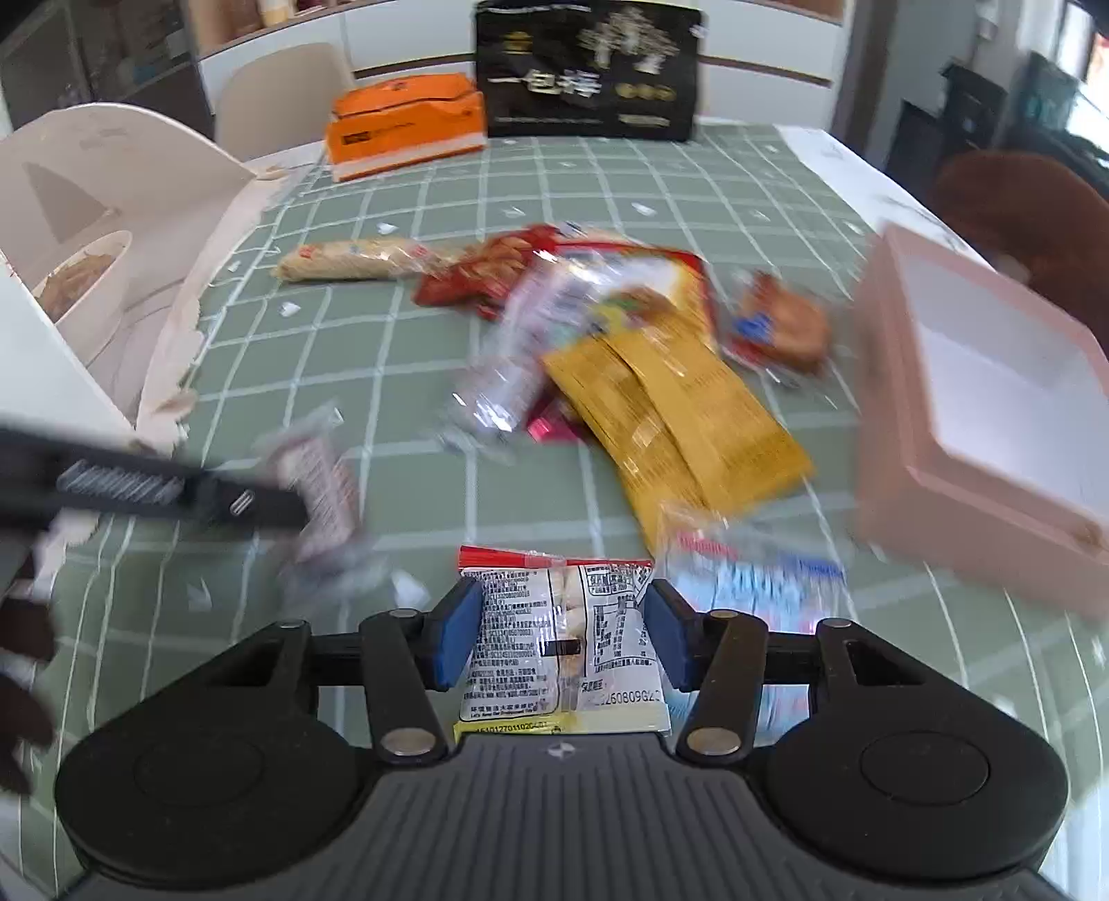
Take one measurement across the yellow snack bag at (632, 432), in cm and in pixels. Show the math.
True size ≈ 2.6 cm
Edge pixels: (605, 448), (660, 417)
Size in pixels = √((660 − 605)² + (448 − 417)²) = 63 px
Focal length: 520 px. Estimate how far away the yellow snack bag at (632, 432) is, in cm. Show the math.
Depth = focal length × true size / size in pixels = 520 × 2.6 / 63 = 21.5 cm
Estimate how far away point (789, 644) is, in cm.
8.4
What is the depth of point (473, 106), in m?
0.41
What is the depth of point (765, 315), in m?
0.26
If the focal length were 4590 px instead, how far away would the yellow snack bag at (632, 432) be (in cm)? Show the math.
Depth = focal length × true size / size in pixels = 4590 × 2.6 / 63 = 189.4 cm
